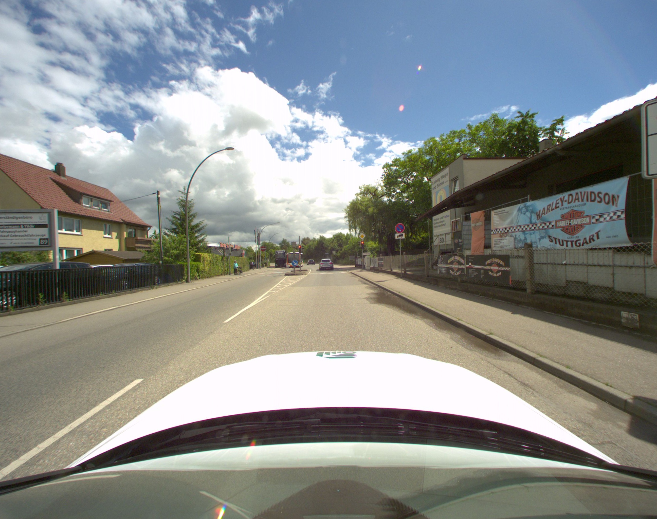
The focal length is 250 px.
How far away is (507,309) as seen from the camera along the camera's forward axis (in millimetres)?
5886

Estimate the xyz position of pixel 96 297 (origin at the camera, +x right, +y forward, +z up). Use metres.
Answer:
(-10.27, 10.67, -1.67)

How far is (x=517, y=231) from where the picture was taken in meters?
7.67

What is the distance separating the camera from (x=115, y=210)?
2941 cm

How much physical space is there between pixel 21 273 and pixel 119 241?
2489 cm

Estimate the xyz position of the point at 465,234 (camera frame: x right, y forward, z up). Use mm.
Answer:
(5820, 10781, 1031)

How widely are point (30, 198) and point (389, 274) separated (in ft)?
98.1

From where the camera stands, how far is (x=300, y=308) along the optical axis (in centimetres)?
750

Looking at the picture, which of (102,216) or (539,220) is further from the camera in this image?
(102,216)

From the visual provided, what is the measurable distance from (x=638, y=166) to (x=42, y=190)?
35477 millimetres

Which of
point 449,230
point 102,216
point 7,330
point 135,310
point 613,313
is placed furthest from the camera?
point 102,216

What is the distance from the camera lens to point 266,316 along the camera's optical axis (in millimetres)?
6425

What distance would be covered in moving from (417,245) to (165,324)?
35544mm

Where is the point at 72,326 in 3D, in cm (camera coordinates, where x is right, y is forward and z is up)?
(-688, 649, -177)

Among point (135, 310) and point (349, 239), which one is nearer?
point (135, 310)

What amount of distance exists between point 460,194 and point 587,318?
27.9 ft

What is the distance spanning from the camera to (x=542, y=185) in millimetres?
11385

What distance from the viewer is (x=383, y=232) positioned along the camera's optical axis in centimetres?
3774

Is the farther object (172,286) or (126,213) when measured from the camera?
(126,213)

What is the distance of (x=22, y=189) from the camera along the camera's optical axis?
2024 cm

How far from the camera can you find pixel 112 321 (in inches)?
267

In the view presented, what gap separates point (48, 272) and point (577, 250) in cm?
1650

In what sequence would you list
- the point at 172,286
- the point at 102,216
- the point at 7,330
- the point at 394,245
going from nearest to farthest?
1. the point at 7,330
2. the point at 172,286
3. the point at 102,216
4. the point at 394,245
